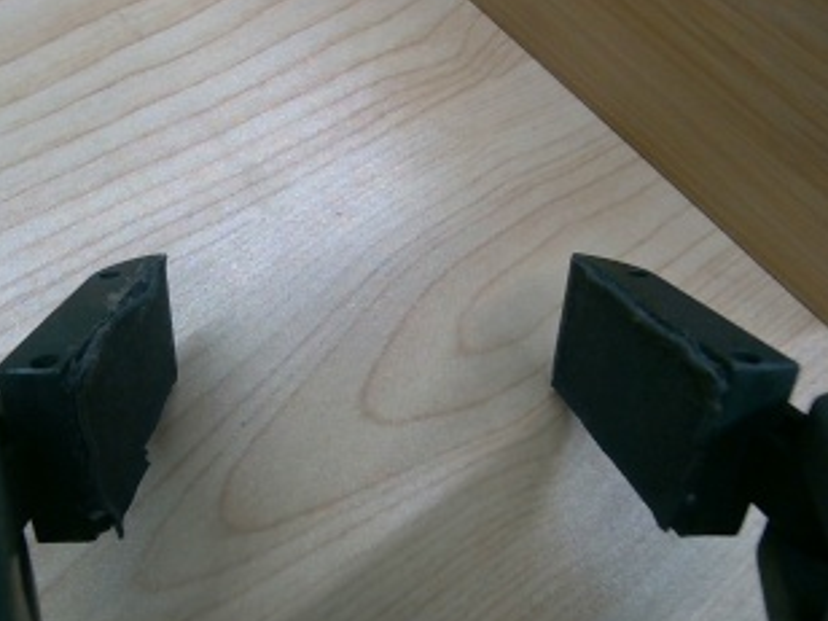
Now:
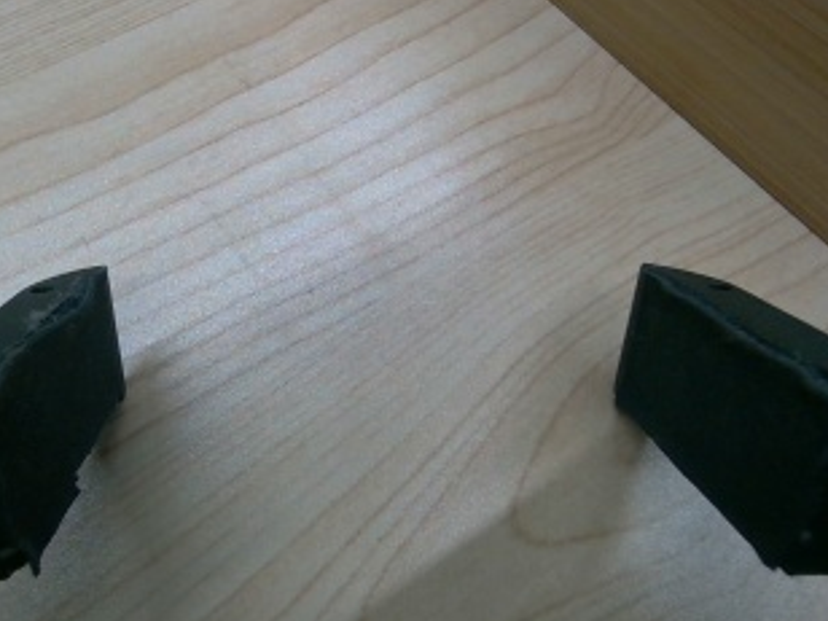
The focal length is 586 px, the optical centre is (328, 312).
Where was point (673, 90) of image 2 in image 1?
[525, 34]
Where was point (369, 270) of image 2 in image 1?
[245, 196]
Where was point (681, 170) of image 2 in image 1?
[531, 105]
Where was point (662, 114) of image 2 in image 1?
[518, 57]
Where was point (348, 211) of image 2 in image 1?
[228, 145]
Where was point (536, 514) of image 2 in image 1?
[384, 398]
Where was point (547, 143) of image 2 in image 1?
[412, 84]
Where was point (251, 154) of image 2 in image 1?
[141, 98]
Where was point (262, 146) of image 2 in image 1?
[151, 90]
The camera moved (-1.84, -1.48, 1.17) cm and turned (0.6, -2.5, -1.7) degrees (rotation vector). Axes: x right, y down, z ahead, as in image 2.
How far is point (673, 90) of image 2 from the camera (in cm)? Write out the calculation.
Same point in image 1: (525, 34)
Lens distortion: small
Corrected for the turn = (525, 34) rotated by (-0.6, 2.5, 1.7) degrees = (561, 43)
Disparity in x = 561 - 673 = -112 px
Pixels from centre = 561 - 328 = 233 px
Depth = (focal length * move right - pixels from centre * move ahead) / disparity = (586 * (-1.84) - 233 * 1.17) / (-112) = (-1078.24 - 272.61) / (-112) = -1350.85 / (-112) = 12.1 cm
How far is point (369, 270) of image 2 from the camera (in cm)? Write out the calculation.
Same point in image 1: (245, 196)
Lens distortion: small
Corrected for the turn = (245, 196) rotated by (-0.6, 2.5, 1.7) degrees = (274, 201)
Disparity in x = 274 - 369 = -95 px
Pixels from centre = 274 - 328 = -54 px
Depth = (focal length * move right - pixels from centre * move ahead) / disparity = (586 * (-1.84) - (-54) * 1.17) / (-95) = (-1078.24 - (-63.18)) / (-95) = -1015.06 / (-95) = 10.7 cm
